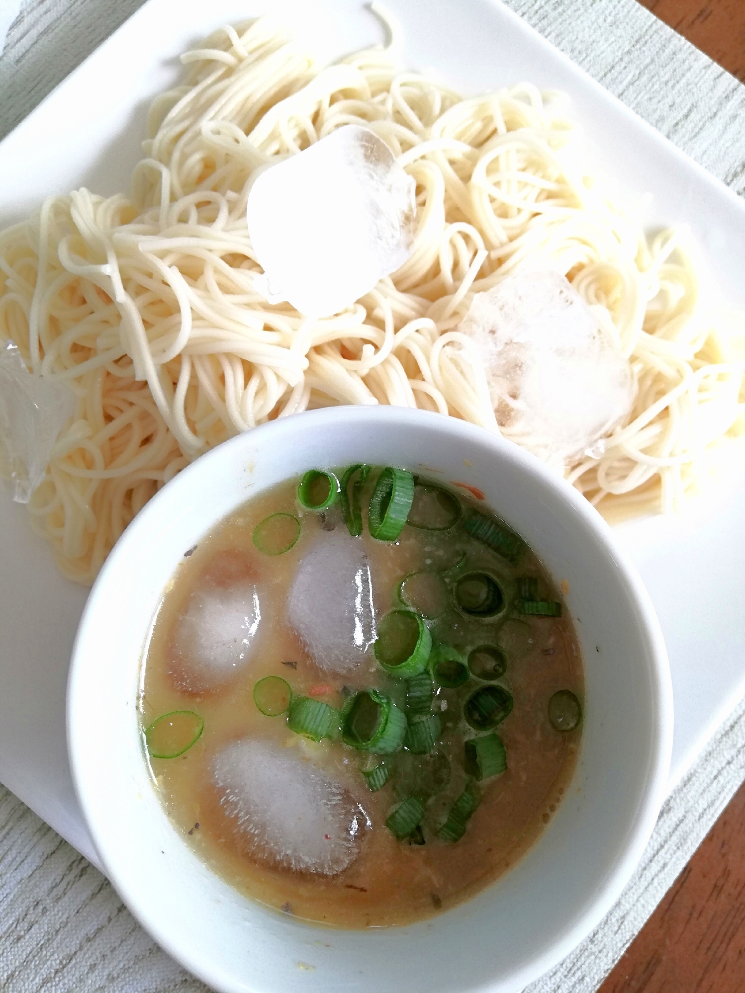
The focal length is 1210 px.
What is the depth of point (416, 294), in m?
0.270
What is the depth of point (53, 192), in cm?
27.1
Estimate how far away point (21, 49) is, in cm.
29.4
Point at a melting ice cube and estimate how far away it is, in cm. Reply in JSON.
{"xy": [548, 367], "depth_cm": 25.5}
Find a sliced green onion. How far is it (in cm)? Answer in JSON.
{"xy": [390, 503], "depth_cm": 21.9}
